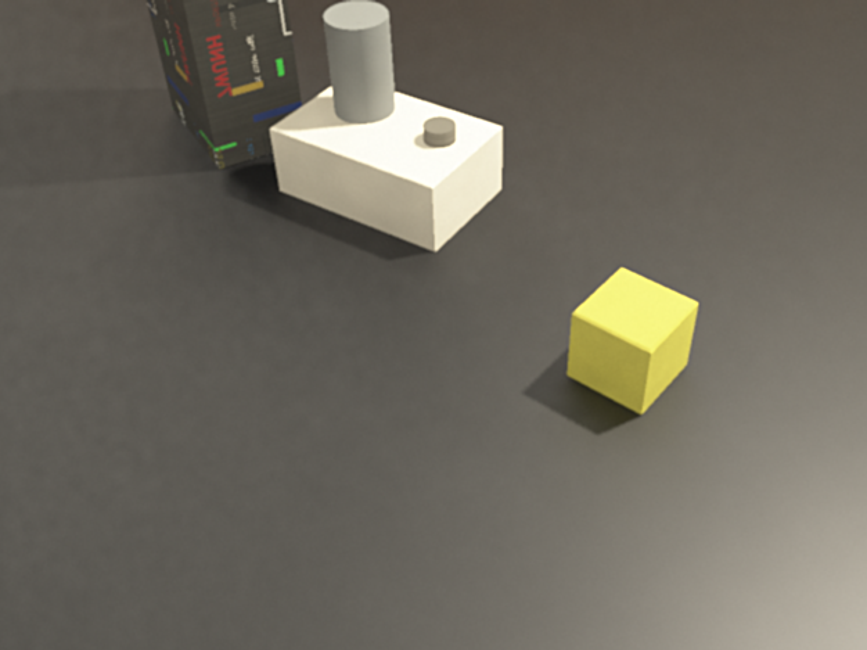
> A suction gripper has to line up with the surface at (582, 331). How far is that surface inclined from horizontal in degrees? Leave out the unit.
90
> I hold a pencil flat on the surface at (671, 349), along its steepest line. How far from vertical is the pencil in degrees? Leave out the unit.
0
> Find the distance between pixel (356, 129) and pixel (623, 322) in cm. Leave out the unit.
16.9
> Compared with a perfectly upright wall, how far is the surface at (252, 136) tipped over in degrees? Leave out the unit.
0
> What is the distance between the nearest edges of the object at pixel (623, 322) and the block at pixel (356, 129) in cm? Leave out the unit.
9.1
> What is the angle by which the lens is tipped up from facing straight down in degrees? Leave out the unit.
48
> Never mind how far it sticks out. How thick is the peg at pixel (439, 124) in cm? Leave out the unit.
1.5
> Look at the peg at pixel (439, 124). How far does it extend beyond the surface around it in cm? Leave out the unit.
0.8
